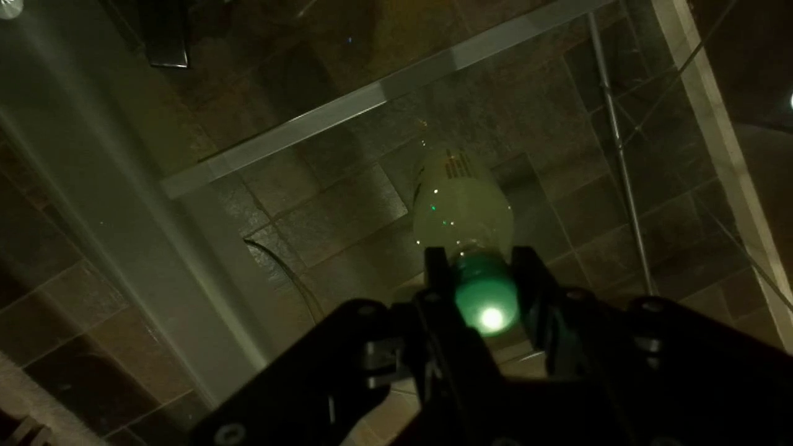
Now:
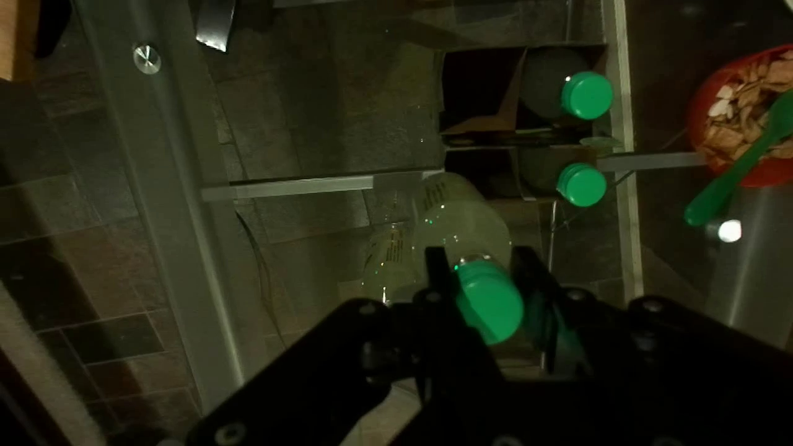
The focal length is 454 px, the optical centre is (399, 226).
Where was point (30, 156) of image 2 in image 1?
[33, 256]
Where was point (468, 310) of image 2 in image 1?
moved
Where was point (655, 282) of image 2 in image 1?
[770, 163]
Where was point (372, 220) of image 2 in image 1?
[410, 205]
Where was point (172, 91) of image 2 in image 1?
[62, 42]
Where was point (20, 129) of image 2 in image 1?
[14, 231]
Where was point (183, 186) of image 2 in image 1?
[132, 185]
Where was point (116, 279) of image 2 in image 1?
[164, 358]
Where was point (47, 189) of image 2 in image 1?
[62, 285]
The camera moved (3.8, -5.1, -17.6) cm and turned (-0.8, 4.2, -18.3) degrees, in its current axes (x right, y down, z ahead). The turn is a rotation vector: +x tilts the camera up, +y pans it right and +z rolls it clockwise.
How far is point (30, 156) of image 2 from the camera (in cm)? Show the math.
Same point in image 1: (33, 256)
Lens distortion: small
With the camera's turn undone = (33, 256) rotated by (0.8, -4.2, 18.3) degrees = (-14, 122)
Shift in x = -14 - 30 = -44 px
Pixels from centre = -14 - 399 = -413 px
Depth = (focal length * move right - pixels from centre * move ahead) / shift = (454 * 3.8 - (-413) * (-17.6)) / (-44) = (1725.2 - 7268.8) / (-44) = -5543.6 / (-44) = 126.0 cm
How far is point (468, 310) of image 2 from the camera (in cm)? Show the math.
Same point in image 1: it moved, so can't triangulate
Depth: about 14.6 cm
